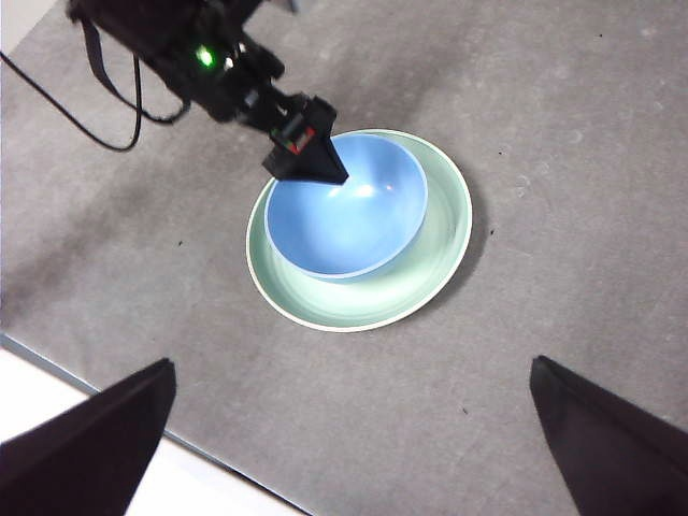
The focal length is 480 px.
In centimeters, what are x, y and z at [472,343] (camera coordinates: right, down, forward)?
(9.2, 6.7, 37.1)

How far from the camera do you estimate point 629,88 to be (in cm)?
43.7

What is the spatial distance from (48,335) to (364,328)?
1.045 ft

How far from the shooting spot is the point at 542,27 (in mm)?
495

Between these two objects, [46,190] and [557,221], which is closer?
[557,221]

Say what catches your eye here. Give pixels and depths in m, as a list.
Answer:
- bowl (344, 214): 0.450 m
- plate (443, 231): 0.418 m

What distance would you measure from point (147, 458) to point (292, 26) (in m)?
0.586

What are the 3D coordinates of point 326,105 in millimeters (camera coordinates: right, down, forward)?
(-19, -108, 347)

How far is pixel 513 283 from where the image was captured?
0.384m

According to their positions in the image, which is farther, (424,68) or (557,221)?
(424,68)

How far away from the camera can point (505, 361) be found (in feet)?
1.177

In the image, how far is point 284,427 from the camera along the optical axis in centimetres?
37.7

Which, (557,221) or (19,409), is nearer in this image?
(557,221)

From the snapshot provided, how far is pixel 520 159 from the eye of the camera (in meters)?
0.433

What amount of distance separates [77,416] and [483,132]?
0.430 meters

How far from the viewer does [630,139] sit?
41.5 cm

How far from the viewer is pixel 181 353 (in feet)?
1.407

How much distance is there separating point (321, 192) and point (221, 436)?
22.5 cm
